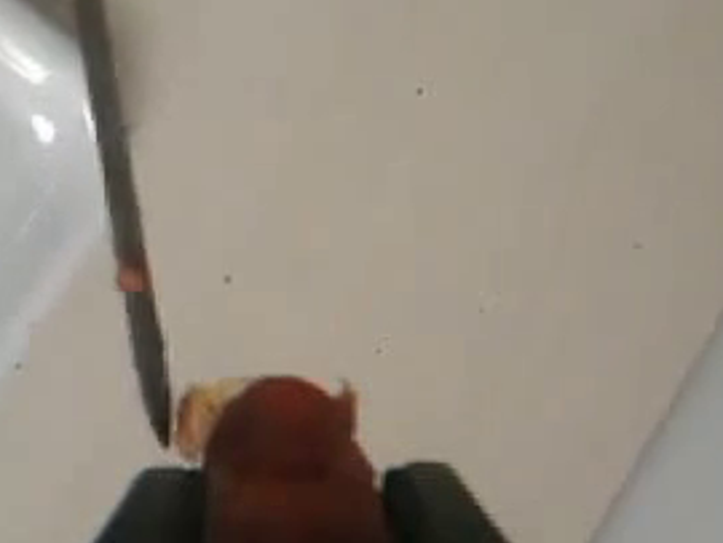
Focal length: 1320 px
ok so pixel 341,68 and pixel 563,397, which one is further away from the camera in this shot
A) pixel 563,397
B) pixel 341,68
A

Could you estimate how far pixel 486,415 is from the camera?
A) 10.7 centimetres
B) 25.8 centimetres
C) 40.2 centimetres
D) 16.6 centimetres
C

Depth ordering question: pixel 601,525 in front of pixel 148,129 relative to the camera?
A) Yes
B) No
B

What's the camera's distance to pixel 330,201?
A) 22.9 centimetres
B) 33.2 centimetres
B

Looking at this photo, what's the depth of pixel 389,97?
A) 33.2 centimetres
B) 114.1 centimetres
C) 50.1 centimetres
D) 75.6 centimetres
A

